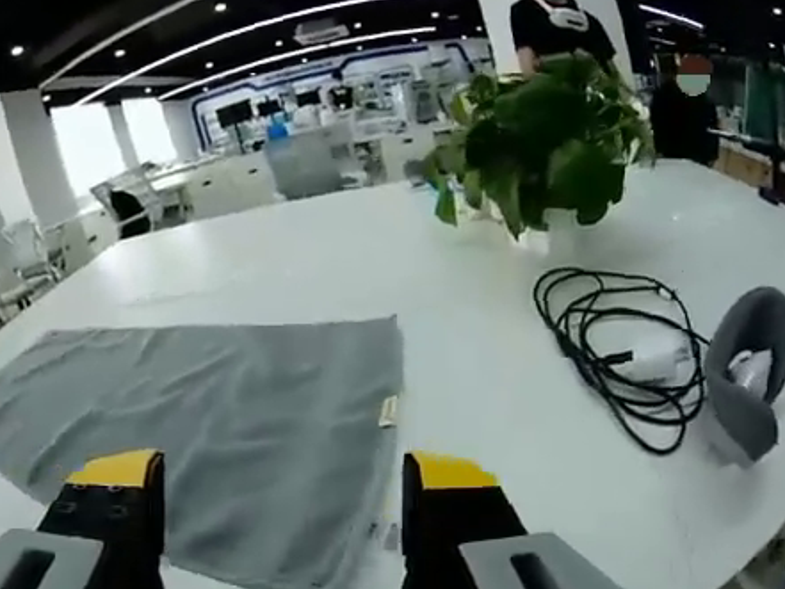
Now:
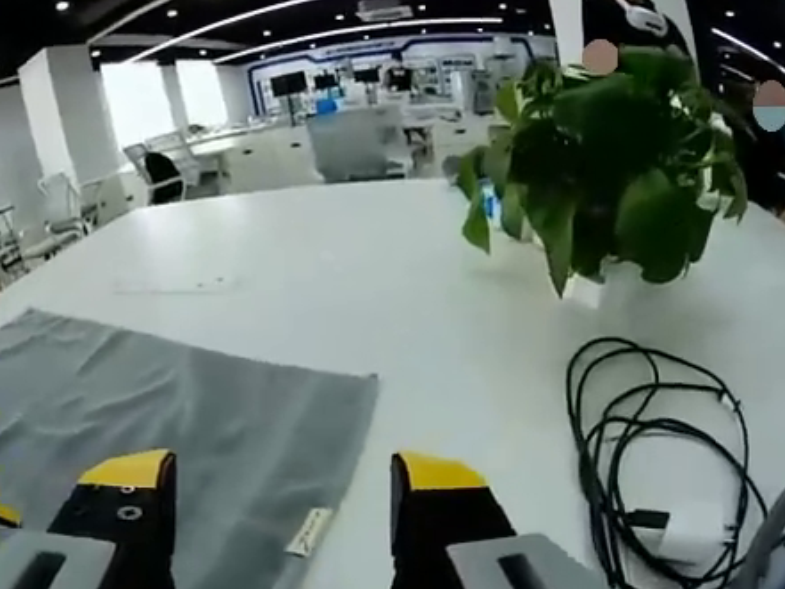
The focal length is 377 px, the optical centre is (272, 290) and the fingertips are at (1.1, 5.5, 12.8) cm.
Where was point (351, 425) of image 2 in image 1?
[391, 345]
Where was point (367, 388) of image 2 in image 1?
[393, 323]
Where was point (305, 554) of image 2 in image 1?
[393, 423]
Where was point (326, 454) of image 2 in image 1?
[382, 364]
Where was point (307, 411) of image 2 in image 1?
[358, 344]
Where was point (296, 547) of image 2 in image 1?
[384, 421]
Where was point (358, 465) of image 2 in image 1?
[404, 366]
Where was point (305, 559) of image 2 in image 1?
[394, 427]
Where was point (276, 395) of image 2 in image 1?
[329, 340]
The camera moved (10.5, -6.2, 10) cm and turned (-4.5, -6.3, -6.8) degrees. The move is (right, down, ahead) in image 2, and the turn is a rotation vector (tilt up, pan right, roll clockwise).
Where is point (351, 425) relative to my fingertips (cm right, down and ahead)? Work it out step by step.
In image 1: (391, 345)
Lens distortion: small
With the camera's turn undone = (391, 345) rotated by (4.5, 6.3, 6.8) degrees = (431, 333)
Parallax in y = 333 - 425 = -92 px
Pixels from centre = 333 - 290 = 43 px
Depth = (focal length × move down - pixels from centre × move ahead) / parallax = (377 × (-6.2) - 43 × 10) / (-92) = (-2337.4 - 430) / (-92) = -2767.4 / (-92) = 30.1 cm
Right of the camera ≈ 6.7 cm
Down from the camera ≈ 11.5 cm
Offset = (right, down, depth) - fingertips = (6.7, 11.5, 30.1) - (1.1, 5.5, 12.8) = (5.6, 6.0, 17.3) cm
Would the fingertips close on that exact spot? no
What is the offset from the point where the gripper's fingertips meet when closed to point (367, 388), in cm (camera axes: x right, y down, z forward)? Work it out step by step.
In image 1: (393, 323)
Lens distortion: small
With the camera's turn undone = (393, 323) rotated by (4.5, 6.3, 6.8) degrees = (436, 311)
Parallax in y = 311 - 388 = -77 px
Pixels from centre = 311 - 290 = 21 px
Depth = (focal length × move down - pixels from centre × move ahead) / parallax = (377 × (-6.2) - 21 × 10) / (-77) = (-2337.4 - 210) / (-77) = -2547.4 / (-77) = 33.1 cm
Right of the camera ≈ 8.8 cm
Down from the camera ≈ 9.1 cm
Offset = (right, down, depth) - fingertips = (8.8, 9.1, 33.1) - (1.1, 5.5, 12.8) = (7.7, 3.6, 20.3) cm
Would the fingertips close on that exact spot? no
